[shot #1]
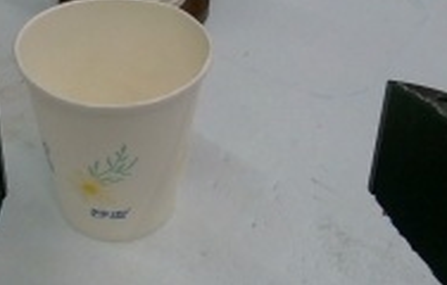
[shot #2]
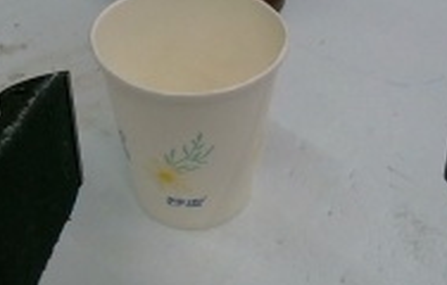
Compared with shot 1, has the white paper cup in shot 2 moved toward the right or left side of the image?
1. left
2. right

2. right

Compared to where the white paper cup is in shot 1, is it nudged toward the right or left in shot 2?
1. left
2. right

2. right

